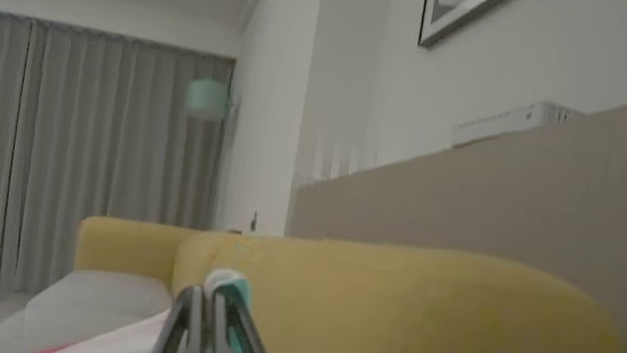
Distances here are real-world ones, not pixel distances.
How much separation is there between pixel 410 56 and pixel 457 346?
4.766 feet

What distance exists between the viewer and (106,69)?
3.46 meters

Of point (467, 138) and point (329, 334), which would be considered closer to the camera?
point (329, 334)

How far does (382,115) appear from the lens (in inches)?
73.69

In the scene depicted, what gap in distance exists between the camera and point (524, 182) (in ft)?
2.60

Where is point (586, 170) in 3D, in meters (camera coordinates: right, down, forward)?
(0.352, -0.001, 0.701)

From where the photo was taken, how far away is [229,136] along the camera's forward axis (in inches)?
136.07

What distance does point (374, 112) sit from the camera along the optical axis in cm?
193.9

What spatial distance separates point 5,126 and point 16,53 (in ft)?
1.81

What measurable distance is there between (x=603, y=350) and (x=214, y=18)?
12.192 ft

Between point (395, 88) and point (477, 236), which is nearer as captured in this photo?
point (477, 236)

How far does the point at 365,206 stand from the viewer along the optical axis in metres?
1.27

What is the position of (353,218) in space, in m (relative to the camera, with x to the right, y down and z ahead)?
(0.107, 0.117, 1.315)

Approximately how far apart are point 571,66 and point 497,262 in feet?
2.42

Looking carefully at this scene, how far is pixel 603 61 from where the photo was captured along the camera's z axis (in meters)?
1.07

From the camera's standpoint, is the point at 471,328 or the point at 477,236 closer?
the point at 471,328

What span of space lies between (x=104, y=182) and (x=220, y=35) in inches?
57.92

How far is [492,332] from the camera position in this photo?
468 mm

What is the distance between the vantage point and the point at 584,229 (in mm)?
672

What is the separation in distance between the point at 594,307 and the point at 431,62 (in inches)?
48.06

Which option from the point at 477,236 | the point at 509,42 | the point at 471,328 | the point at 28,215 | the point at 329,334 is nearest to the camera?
the point at 471,328

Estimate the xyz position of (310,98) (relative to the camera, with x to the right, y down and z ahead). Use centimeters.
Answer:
(-2.2, -29.2, 188.7)

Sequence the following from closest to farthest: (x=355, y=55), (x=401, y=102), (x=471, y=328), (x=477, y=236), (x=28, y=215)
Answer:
(x=471, y=328)
(x=477, y=236)
(x=401, y=102)
(x=355, y=55)
(x=28, y=215)
